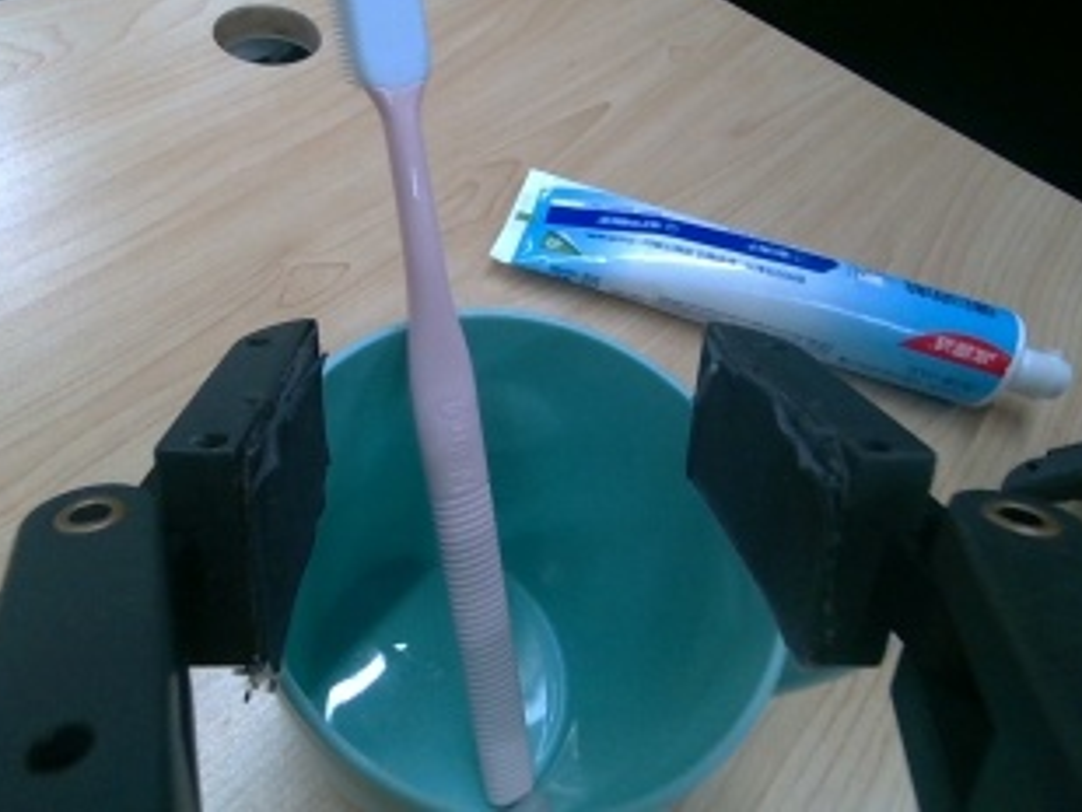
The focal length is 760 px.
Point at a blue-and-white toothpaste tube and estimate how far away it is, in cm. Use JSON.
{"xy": [891, 330], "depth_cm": 26.8}
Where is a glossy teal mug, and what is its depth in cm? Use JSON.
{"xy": [646, 628], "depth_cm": 16.2}
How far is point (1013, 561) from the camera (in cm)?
6.6
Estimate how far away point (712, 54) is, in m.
0.410
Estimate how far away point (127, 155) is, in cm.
29.3
